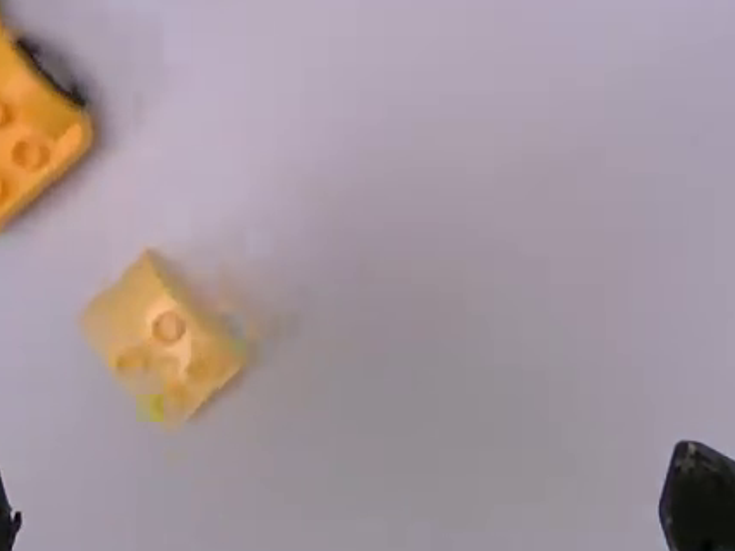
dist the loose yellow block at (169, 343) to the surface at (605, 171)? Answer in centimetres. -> 14.8 cm
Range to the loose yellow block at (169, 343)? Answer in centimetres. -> 19.7 cm
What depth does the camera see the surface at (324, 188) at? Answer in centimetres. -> 21.7 cm
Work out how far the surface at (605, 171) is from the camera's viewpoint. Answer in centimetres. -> 22.2 cm
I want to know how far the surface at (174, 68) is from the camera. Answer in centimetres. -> 20.9 cm
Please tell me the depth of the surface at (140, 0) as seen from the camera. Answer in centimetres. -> 20.6 cm
